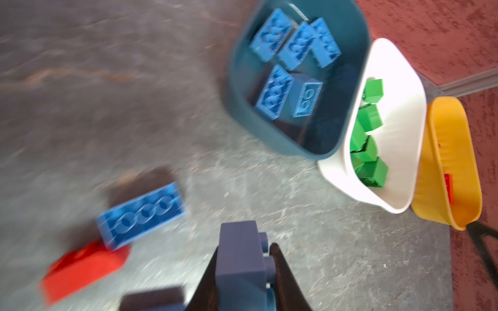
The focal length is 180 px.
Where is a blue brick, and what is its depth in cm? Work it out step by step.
Position in the image: (135, 217)
Opposite edges: (133, 199), (149, 231)
Span in pixels = sqrt((149 - 133)**2 + (231 - 199)**2) = 36 px
Real span ~ 3.2 cm
Distance = focal length * real span / span in pixels = 180 * 3.2 / 36 = 16.0 cm
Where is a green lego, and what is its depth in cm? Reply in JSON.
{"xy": [372, 174], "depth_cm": 29.1}
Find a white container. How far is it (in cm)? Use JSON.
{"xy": [402, 106], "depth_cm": 34.3}
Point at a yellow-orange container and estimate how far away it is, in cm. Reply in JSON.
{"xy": [447, 156], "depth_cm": 41.9}
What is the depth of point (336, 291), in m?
0.278
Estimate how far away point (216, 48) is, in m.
0.233
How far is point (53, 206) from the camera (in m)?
0.155
